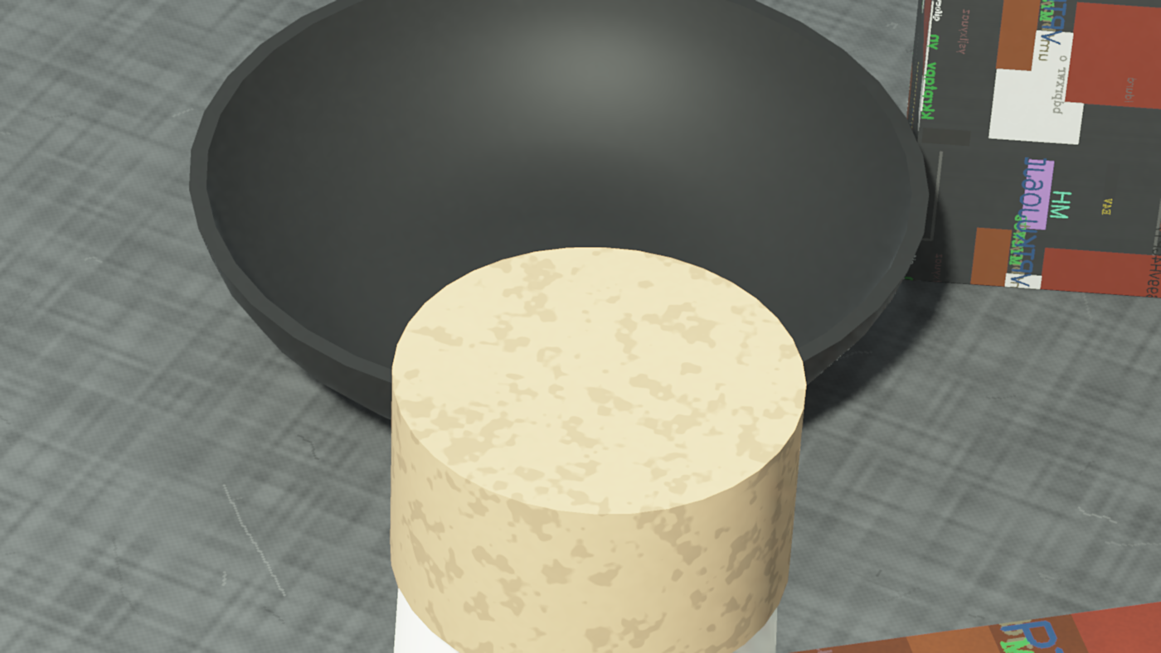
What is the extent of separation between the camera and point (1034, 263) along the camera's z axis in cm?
81.3

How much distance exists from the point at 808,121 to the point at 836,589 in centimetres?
10.4

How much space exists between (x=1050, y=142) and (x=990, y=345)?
38 millimetres

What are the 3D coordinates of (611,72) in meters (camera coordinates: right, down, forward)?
(0.006, -0.047, 0.836)

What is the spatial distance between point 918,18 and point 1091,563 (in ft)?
0.403

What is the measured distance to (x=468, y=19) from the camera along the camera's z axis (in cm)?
83.3

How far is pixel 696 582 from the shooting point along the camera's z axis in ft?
1.056

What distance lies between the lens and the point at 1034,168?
0.799 metres

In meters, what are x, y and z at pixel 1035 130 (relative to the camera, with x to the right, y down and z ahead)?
(0.080, -0.035, 0.794)

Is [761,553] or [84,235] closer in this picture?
[761,553]

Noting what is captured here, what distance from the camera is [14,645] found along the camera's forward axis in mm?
736

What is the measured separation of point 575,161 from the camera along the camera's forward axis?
83.2cm

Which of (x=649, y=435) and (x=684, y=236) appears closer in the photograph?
(x=649, y=435)

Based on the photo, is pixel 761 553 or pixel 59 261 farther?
pixel 59 261

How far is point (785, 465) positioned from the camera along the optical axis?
0.324 meters

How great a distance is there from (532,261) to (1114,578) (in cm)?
43.4

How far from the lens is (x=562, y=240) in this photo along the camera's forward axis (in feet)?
2.681

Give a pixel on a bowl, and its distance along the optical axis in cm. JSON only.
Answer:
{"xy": [546, 155], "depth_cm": 83.3}
